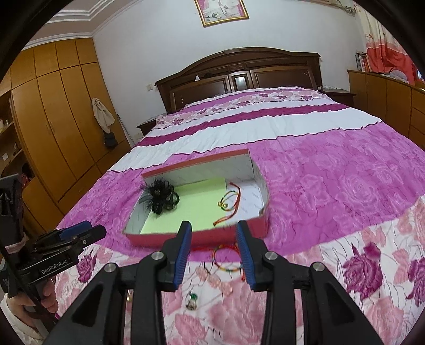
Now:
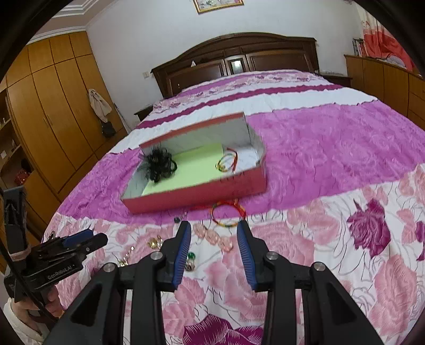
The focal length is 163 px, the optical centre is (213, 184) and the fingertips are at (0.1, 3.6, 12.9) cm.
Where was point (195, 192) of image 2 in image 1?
[197, 236]
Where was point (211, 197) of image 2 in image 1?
[213, 240]
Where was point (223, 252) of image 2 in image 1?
[223, 295]
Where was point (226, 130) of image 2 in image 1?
[230, 165]
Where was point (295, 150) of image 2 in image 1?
[299, 190]
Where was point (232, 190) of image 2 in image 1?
[234, 234]
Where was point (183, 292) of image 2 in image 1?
[186, 328]
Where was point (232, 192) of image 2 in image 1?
[234, 237]
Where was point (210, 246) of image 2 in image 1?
[211, 289]
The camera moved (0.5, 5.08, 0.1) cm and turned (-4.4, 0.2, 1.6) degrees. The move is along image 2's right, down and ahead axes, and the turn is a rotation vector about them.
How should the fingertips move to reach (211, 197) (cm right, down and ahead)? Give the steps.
Same point in image 1: (213, 240)
Lens distortion: too large to triangulate
Depth ≈ 25.6 cm
Right of the camera = (x − centre x) × depth / focal length = (211 − 213) × 25.6 / 163 = -0.3 cm
Down from the camera = (y − centre y) × depth / focal length = (197 − 184) × 25.6 / 163 = 2.0 cm
From the fingertips = (right, down, depth) − fingertips = (-0.3, 2.0, 25.6) − (0.1, 3.6, 12.9) = (-0.4, -1.6, 12.7) cm
Would closing now pinch that exact spot? no
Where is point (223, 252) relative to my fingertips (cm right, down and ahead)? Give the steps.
Same point in image 1: (223, 295)
Lens distortion: too large to triangulate
Depth ≈ 19.6 cm
Right of the camera ≈ 1.3 cm
Down from the camera ≈ 8.7 cm
From the fingertips = (right, down, depth) − fingertips = (1.3, 8.7, 19.6) − (0.1, 3.6, 12.9) = (1.2, 5.1, 6.7) cm
Would closing now pinch that exact spot? no
